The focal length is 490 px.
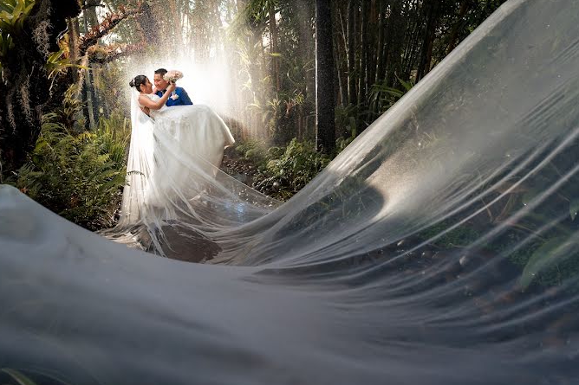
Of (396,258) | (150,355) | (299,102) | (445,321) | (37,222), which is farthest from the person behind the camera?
(299,102)

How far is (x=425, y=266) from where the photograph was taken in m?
1.42

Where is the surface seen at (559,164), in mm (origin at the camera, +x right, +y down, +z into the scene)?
(692, -72, 1279)

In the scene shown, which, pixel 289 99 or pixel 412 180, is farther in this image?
pixel 289 99

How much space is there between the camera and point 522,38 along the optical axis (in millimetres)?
1523

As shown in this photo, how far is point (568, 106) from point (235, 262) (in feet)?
4.70

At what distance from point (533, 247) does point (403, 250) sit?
1.23ft

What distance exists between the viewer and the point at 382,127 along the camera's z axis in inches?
75.4

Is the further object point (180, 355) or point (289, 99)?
point (289, 99)

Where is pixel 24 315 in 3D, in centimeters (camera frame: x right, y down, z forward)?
(-35, 16, 66)

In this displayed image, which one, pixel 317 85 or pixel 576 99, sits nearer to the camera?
pixel 576 99

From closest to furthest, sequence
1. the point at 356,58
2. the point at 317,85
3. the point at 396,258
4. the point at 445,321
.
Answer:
the point at 445,321 → the point at 396,258 → the point at 317,85 → the point at 356,58

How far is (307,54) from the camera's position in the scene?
6.10 metres

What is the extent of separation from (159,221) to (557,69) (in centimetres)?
237

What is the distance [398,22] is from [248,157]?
119 inches

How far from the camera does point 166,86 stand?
439 cm

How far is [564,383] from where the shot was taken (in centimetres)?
98

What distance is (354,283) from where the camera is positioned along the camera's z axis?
4.82 feet

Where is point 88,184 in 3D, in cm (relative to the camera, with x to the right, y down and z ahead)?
(-135, -5, 332)

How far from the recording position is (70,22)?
128 inches

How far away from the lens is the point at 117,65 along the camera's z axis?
11881mm

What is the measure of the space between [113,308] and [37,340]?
0.11 metres

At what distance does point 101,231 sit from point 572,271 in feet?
9.51
